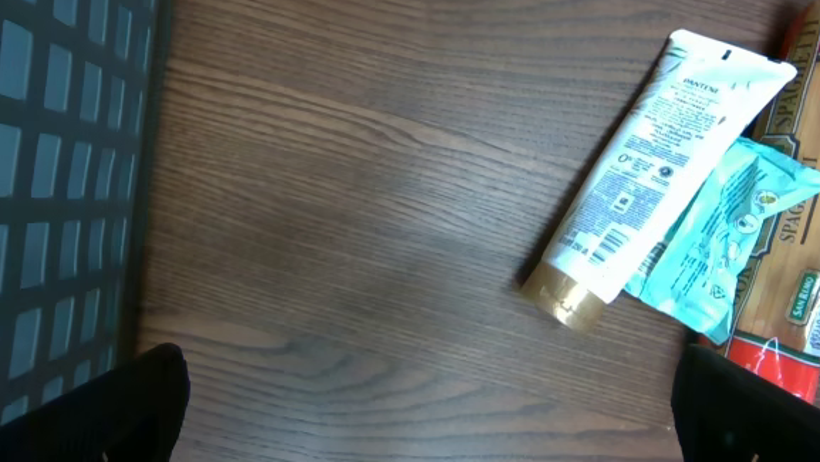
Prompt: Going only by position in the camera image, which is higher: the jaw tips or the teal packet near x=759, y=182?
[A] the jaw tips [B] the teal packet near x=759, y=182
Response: B

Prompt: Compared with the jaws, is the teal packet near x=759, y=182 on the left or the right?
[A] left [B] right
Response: B

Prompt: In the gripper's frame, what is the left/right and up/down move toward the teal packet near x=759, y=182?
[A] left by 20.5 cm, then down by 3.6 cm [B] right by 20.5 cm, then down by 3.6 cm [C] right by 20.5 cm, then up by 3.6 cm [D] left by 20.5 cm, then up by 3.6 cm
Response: B

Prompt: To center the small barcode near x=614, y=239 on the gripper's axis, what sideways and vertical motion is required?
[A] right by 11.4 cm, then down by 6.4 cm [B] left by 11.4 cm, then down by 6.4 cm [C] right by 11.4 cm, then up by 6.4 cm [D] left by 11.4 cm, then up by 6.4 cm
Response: A

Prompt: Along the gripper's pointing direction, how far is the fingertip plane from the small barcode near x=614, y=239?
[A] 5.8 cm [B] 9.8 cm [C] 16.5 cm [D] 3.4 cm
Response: C

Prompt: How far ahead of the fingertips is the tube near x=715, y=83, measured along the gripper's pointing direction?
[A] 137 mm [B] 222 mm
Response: B

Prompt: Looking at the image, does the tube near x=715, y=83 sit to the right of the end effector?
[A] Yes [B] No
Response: A

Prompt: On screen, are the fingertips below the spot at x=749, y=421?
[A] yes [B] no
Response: B

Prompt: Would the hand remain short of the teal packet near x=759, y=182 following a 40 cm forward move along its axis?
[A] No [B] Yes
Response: A

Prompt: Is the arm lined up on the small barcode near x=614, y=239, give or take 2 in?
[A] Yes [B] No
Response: B

